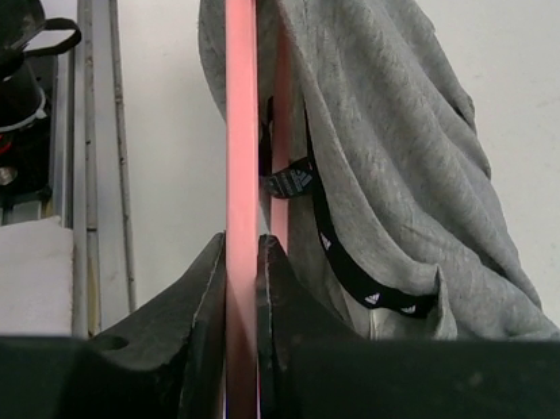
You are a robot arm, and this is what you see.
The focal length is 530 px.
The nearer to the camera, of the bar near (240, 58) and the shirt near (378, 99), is the bar.
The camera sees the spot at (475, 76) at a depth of 52.1 cm.
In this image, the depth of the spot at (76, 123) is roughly 49.0 cm.
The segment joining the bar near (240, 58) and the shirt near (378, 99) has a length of 9.2 cm.
